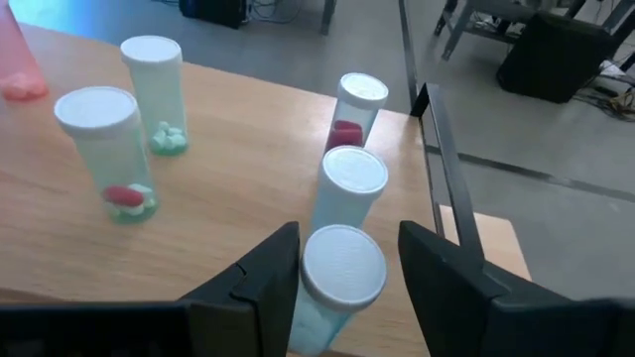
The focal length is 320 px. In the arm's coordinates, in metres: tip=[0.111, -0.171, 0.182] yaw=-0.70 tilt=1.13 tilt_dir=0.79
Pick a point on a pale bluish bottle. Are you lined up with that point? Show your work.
Pale bluish bottle: at (342, 267)
Where the gripper would land if lowered straight down: (326, 301)
Offset right in the picture ≈ -0.006 m, ignoring height (the point only appears right of the landing spot because of the viewpoint)
Offset up in the picture ≈ -0.018 m, ignoring height (the point only appears above the landing spot because of the viewpoint)
Picture right, in the arm's axes = (cos(yaw), sin(yaw)) = (cos(-0.70), sin(-0.70)) = (0.765, -0.644)
Picture up, in the arm's axes = (-sin(yaw), cos(yaw)) = (0.644, 0.765)
Move = offset right · picture right + offset up · picture up = -0.006 · (0.765, -0.644) + (-0.018) · (0.644, 0.765) = (-0.016, -0.010) m
Goal = tip + move = (0.111, -0.171) + (-0.016, -0.010) = (0.095, -0.181) m
Length of the move = √((-0.016)² + (-0.010)²) = 0.019 m
Lined up (within 0.02 m)? 0.019 < 0.02, so yes
